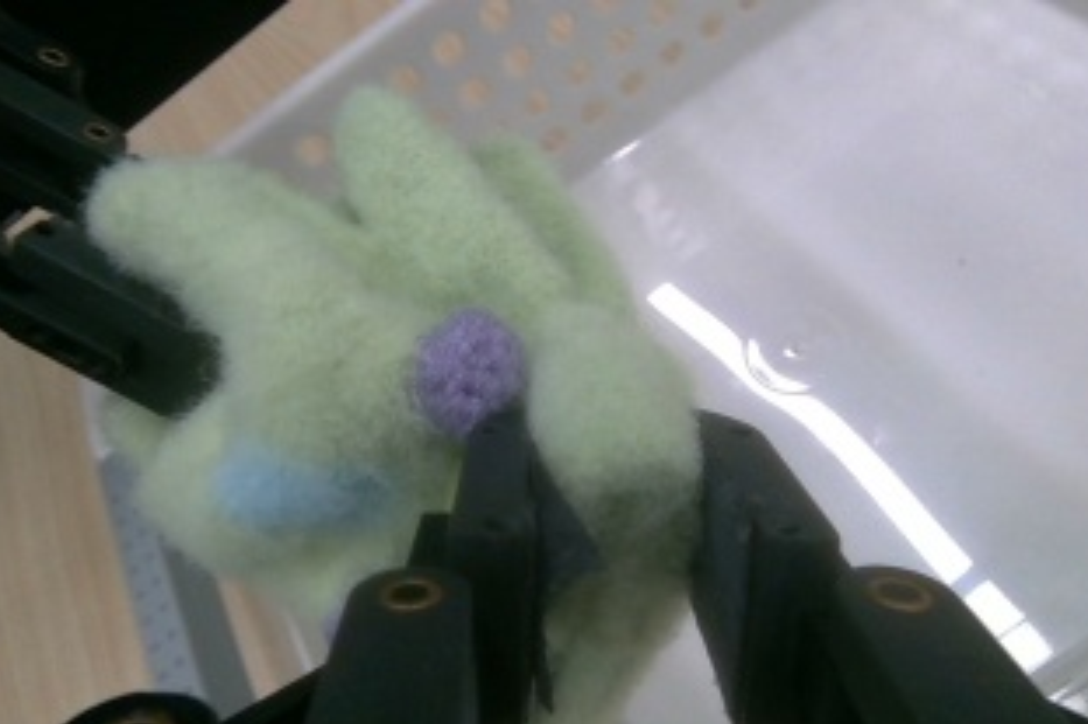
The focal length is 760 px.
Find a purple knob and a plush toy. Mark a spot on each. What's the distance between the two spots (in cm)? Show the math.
Purple knob: at (474, 368), depth ≈ 8.7 cm
Plush toy: at (376, 382), depth ≈ 8.7 cm
Gap in the image plane ≈ 1.1 cm
Depth gap = 8.7 − 8.7 = 0.0 cm
Distance = √(gap in the image plane² + depth gap²) = √(1.1² + 0.0²) = 1.1 cm
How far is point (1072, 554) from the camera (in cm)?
17.0
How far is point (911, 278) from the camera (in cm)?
20.7
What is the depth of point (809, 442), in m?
0.20
